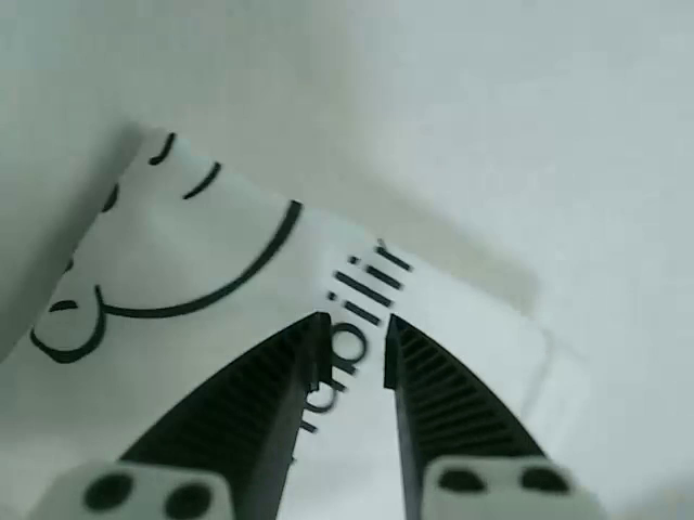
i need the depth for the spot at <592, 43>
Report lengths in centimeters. 17.1 cm
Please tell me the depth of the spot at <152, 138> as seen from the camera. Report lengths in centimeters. 16.0 cm
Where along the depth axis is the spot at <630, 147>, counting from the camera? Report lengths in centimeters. 17.8 cm
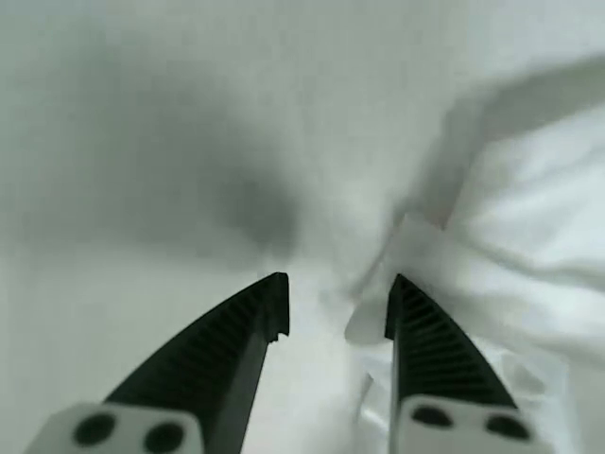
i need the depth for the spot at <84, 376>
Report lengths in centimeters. 14.9 cm
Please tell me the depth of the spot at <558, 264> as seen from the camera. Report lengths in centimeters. 13.5 cm
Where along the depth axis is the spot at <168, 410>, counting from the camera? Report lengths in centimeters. 7.9 cm
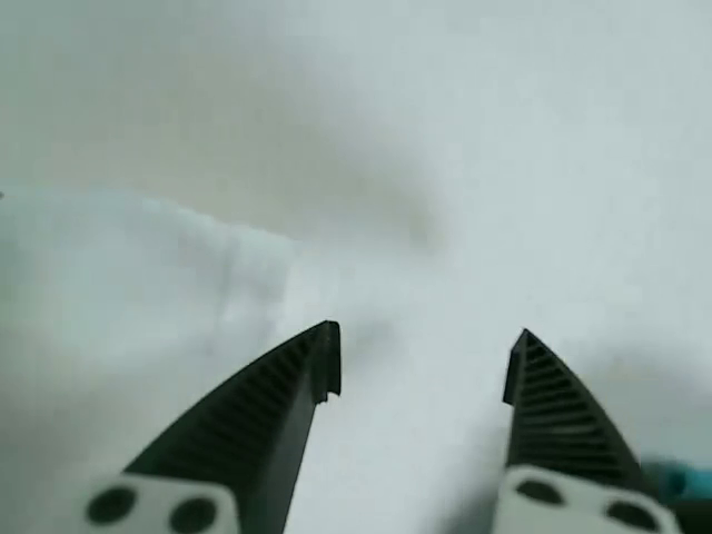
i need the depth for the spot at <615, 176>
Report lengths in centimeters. 15.5 cm
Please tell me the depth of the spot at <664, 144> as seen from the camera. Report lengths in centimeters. 15.6 cm
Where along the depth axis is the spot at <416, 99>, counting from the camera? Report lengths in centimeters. 14.4 cm
